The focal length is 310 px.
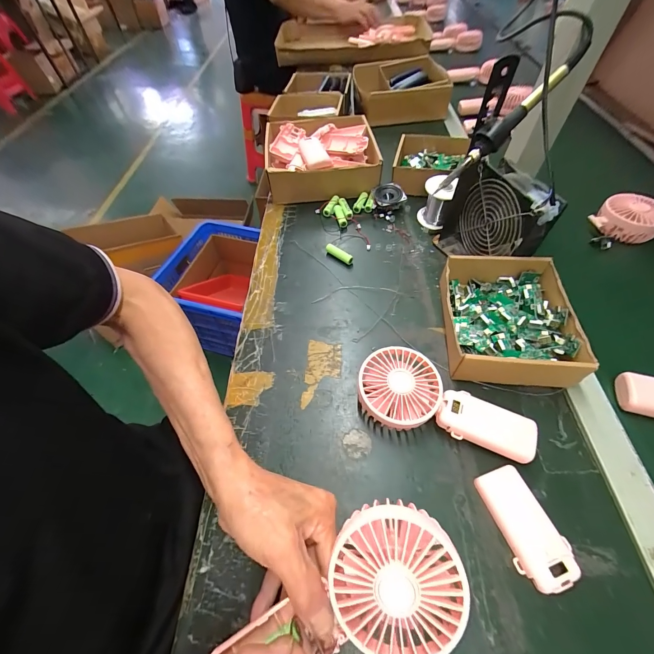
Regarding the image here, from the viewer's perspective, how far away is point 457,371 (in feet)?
1.166

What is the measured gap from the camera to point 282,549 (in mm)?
209

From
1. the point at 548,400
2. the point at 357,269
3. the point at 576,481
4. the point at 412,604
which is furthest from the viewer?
the point at 357,269

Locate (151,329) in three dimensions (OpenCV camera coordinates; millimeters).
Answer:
(-169, 2, 299)

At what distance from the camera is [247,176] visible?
5.983 feet

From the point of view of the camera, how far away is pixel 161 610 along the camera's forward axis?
321mm

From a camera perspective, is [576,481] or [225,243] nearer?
[576,481]

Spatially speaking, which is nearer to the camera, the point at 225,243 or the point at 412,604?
the point at 412,604

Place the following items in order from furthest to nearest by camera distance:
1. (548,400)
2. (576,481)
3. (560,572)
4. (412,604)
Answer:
1. (548,400)
2. (576,481)
3. (560,572)
4. (412,604)

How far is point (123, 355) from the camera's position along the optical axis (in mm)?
1147

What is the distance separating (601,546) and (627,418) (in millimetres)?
145

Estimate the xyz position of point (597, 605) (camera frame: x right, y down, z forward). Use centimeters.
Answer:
(22.4, 23.1, 25.6)

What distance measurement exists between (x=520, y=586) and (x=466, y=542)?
0.160 feet

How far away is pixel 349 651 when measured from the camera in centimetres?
25.2

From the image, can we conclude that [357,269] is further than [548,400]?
Yes

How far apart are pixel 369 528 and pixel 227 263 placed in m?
1.204

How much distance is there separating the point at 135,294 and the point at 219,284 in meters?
1.022

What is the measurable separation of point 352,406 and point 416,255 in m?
0.272

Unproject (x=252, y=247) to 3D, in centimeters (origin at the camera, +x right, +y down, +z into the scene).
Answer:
(-28.3, -30.0, 117.3)

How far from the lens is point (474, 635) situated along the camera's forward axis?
0.822ft

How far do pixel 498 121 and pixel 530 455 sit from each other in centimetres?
36.0

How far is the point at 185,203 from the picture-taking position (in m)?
1.392

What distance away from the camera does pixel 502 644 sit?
248 millimetres
